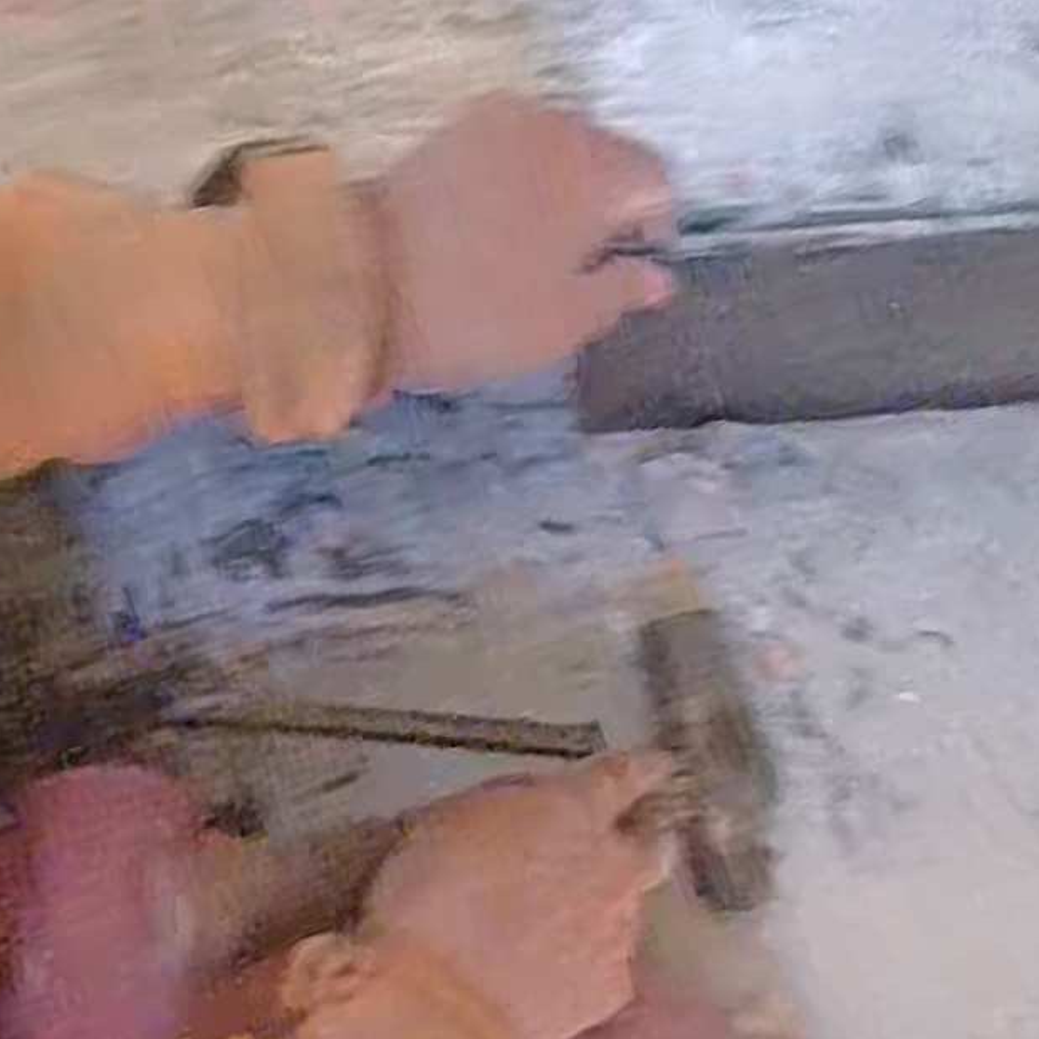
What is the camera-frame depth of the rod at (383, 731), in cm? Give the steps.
Edge pixels: (169, 709), (607, 742)
Actual span across the view: about 19.2 cm
Span in pixels = sqrt((607 - 169)^2 + (742 - 709)^2) = 439 px
Focal length: about 1250 px
Depth = focal length * actual span / span in pixels = 1250 * 19.2 / 439 = 54.7 cm
